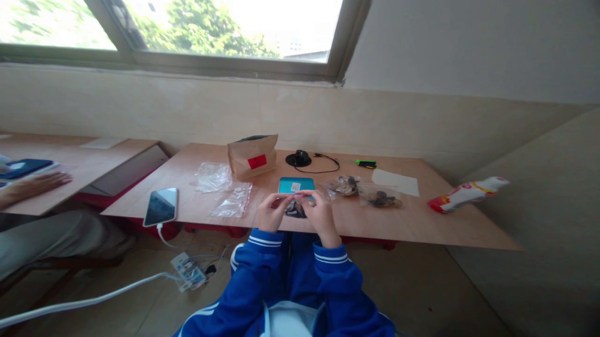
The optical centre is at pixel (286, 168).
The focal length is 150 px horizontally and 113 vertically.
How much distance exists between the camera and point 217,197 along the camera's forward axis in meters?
0.52

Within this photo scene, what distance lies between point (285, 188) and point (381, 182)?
1.327 ft

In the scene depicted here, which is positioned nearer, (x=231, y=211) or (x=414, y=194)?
(x=231, y=211)

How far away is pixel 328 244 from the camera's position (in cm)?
28.1

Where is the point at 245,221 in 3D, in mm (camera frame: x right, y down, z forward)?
(-123, 210, 450)

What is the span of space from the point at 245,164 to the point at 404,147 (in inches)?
29.00

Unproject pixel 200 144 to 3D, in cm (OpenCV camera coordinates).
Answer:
(-45.4, -17.3, 79.0)

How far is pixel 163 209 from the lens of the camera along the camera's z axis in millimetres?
464

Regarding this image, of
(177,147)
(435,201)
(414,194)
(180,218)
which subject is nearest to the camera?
(180,218)

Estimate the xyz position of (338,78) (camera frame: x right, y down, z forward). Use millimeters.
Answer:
(181, -421, 522)

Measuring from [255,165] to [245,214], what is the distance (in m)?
0.22

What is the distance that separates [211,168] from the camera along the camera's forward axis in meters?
0.62

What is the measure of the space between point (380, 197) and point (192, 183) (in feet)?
2.24

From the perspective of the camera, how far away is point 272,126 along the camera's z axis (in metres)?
0.68

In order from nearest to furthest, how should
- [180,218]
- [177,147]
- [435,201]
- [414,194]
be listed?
[180,218]
[435,201]
[414,194]
[177,147]

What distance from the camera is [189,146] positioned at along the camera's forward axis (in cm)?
78.3

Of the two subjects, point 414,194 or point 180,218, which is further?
point 414,194

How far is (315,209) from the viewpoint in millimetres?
314

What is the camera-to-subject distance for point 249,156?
0.49 m

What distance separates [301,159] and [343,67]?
45.5cm

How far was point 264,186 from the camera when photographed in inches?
22.61

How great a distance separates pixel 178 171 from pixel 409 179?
38.04 inches
